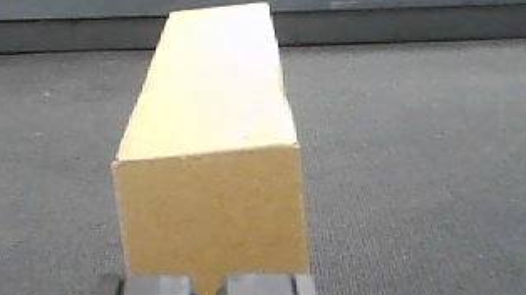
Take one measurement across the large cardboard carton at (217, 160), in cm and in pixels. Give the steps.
True size ≈ 4.0 cm
Edge pixels: (115, 171), (298, 153)
Size in the image = √((298 - 115)² + (171 - 153)²) = 184 px
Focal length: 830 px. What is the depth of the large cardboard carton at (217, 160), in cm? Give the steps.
Distance = focal length · true size / size in the image = 830 · 4.0 / 184 = 18.0 cm
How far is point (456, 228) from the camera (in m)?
0.521
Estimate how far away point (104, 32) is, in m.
0.995
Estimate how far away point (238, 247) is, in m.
0.183
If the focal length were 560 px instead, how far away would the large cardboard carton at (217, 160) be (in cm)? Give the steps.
Distance = focal length · true size / size in the image = 560 · 4.0 / 184 = 12.2 cm
